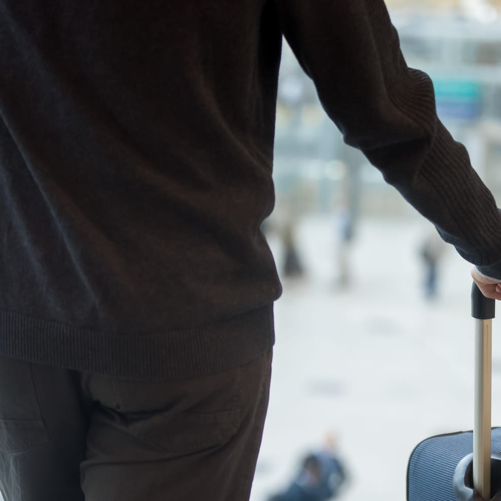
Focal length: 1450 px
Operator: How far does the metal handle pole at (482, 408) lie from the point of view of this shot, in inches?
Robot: 73.3 in
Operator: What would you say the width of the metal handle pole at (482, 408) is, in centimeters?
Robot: 2.1 cm
